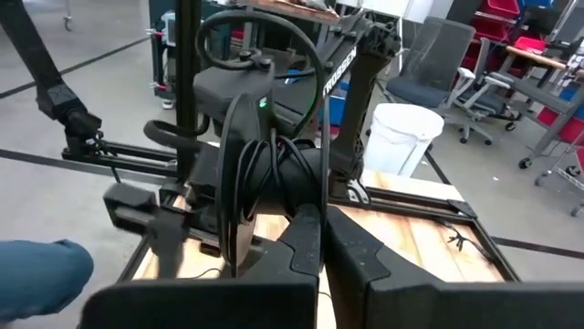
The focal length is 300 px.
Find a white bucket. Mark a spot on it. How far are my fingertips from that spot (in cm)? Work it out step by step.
Where the fingertips would meet: pixel (322, 216), depth ≈ 10.9 cm
White bucket: pixel (406, 126), depth ≈ 175.9 cm
Ahead = object depth - fingertip depth = 175.9 - 10.9 = 165.0 cm
Right of the fingertips ≈ 66.5 cm
Down from the fingertips ≈ -25.3 cm
Total distance = √(ahead² + right² + down²) = √(165.0² + 66.5² + (-25.3)²) = 179.7 cm
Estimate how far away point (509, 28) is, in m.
3.649
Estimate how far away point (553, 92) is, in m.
3.108
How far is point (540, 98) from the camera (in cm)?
303.4
